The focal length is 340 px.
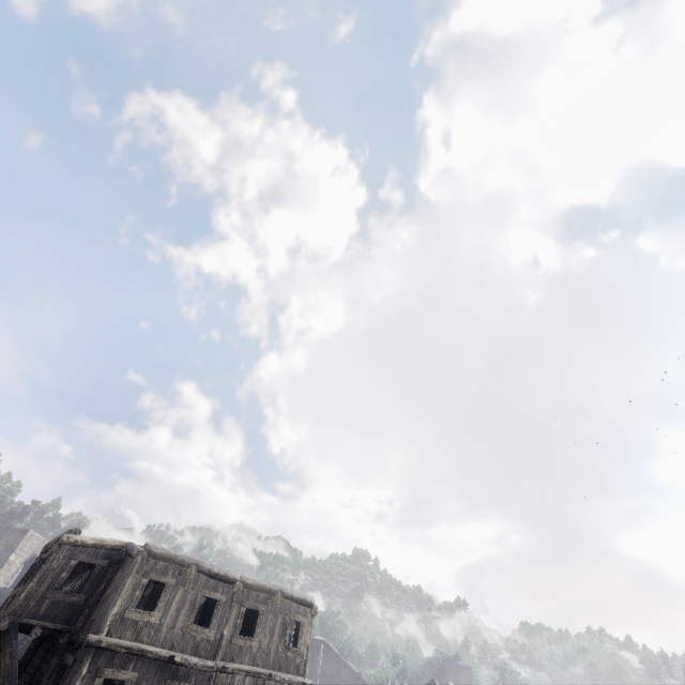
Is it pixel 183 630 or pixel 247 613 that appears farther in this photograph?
pixel 247 613

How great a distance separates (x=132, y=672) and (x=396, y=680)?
5036 centimetres

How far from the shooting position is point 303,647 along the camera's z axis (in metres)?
15.8

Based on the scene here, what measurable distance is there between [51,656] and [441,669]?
70.2m

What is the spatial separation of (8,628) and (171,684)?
587cm

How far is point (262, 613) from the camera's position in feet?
50.2

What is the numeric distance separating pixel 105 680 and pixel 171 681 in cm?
451

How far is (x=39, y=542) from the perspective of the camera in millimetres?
34969

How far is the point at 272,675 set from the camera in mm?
14117

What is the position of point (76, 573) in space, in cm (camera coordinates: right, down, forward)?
(-1293, 1122, 1666)

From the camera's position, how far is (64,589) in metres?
16.1

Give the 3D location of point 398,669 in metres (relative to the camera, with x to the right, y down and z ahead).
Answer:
(7.97, 46.39, 48.59)

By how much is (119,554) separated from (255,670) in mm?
7395

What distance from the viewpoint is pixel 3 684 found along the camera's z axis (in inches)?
438

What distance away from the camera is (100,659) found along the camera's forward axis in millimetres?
11266

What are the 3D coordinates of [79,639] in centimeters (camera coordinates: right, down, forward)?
(-906, 1024, 1180)

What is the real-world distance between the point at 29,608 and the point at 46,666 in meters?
2.38

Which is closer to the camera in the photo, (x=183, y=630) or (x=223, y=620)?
(x=183, y=630)

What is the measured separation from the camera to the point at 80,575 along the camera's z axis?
54.9ft

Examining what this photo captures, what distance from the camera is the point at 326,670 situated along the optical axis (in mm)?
41312

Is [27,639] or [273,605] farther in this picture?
[27,639]

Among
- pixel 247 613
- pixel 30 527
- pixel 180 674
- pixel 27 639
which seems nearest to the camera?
pixel 180 674

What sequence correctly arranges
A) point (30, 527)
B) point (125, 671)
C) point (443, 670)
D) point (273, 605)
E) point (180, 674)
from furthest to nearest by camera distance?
point (30, 527)
point (443, 670)
point (273, 605)
point (180, 674)
point (125, 671)
